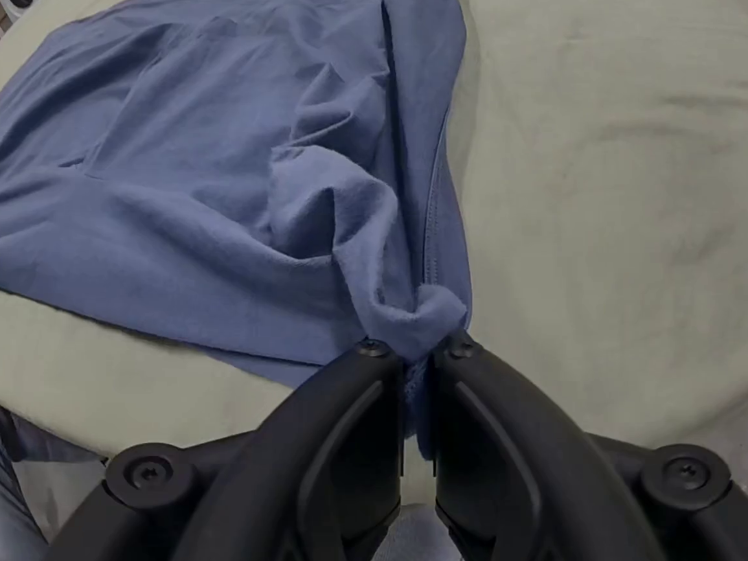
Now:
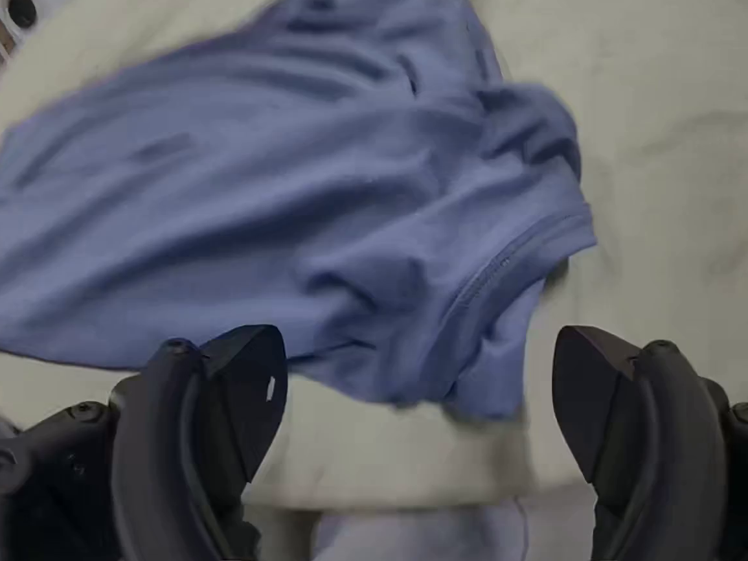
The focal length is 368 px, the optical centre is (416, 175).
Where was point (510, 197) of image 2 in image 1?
moved
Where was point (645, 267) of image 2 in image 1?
[604, 249]
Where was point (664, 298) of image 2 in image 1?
[624, 285]
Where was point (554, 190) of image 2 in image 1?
moved
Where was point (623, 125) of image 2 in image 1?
[591, 103]
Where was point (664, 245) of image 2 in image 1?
[626, 228]
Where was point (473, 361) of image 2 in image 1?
moved
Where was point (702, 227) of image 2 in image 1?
[672, 212]
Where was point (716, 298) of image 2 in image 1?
[684, 288]
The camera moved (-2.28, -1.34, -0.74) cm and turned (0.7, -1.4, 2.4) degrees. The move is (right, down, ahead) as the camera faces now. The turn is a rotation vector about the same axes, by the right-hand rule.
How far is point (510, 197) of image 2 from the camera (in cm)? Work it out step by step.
Same point in image 1: it moved, so can't triangulate
Depth by eye: about 15.9 cm
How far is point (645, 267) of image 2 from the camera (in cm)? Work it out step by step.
Same point in image 1: (604, 249)
Lens distortion: too large to triangulate
Depth by eye: about 15.4 cm
